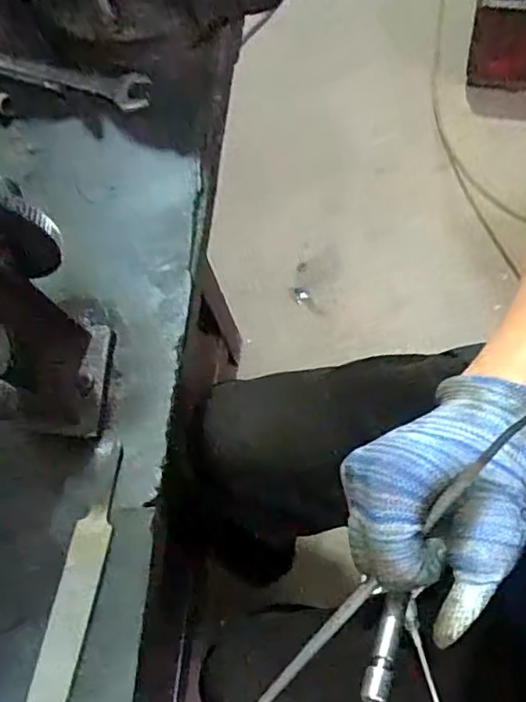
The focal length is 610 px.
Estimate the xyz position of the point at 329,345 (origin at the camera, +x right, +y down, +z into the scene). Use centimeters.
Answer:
(12.6, 0.6, 112.8)

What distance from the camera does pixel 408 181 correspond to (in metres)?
1.222

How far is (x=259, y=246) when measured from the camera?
113.9 centimetres

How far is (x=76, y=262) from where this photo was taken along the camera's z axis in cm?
48.9

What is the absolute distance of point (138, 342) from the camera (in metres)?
0.458

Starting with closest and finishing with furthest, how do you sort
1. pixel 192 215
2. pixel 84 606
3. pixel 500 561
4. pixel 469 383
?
pixel 500 561 → pixel 469 383 → pixel 84 606 → pixel 192 215

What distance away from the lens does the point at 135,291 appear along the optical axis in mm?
479

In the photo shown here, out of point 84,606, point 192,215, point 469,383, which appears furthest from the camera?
point 192,215

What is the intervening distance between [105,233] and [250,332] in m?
0.614

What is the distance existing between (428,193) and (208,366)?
52.8cm

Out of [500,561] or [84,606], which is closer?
[500,561]

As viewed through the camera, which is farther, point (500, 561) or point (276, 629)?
point (276, 629)

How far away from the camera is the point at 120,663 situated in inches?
14.05

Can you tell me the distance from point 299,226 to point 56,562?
865mm

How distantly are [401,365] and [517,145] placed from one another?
0.826 meters

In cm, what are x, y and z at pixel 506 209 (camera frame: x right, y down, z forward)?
(44.1, -23.4, 112.9)

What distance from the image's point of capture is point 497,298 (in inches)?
43.03

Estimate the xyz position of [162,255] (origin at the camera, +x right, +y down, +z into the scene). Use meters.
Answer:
(-0.072, -0.062, 0.489)

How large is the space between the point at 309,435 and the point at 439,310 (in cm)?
62.8

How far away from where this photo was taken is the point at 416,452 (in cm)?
24.6

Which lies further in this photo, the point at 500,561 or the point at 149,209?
the point at 149,209

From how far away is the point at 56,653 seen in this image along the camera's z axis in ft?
1.162

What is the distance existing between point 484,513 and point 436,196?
3.423 feet
